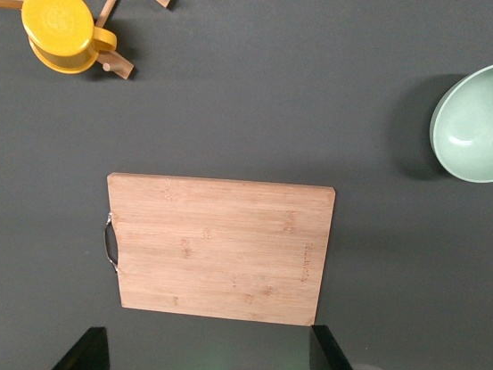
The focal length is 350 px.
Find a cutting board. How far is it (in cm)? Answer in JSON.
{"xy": [221, 248], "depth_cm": 53.3}
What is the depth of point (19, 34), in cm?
45.7
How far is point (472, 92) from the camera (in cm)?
41.6
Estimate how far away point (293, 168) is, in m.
0.487
